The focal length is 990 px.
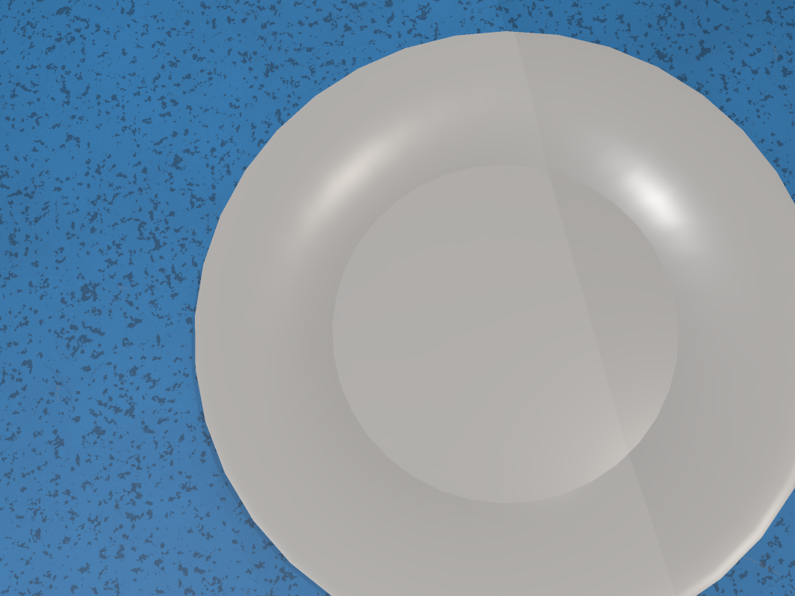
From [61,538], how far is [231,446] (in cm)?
6.0

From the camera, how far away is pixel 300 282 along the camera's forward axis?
28.8 cm

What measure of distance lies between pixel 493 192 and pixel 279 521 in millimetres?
113

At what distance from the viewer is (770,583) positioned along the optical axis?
0.268 metres

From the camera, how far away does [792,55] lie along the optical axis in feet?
0.986

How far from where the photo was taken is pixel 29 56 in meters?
0.321

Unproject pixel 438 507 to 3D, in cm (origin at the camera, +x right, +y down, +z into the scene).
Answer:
(1.1, 5.8, 27.3)

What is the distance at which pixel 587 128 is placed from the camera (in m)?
0.290

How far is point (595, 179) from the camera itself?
29.1cm

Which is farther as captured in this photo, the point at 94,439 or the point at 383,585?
the point at 94,439

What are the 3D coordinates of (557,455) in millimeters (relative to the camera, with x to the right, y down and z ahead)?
(45, 44, 276)

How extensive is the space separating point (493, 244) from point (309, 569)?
0.106 metres

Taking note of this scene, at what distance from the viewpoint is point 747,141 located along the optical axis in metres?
0.281

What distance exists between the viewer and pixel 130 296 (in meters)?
0.300

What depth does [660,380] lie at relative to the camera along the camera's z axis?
0.278 metres

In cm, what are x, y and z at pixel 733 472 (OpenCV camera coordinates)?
(9.0, 4.7, 26.4)

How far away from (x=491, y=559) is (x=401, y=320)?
0.236 feet

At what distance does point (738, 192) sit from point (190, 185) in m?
0.163

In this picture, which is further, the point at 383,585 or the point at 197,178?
the point at 197,178

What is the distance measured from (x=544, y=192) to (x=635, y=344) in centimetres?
5.2
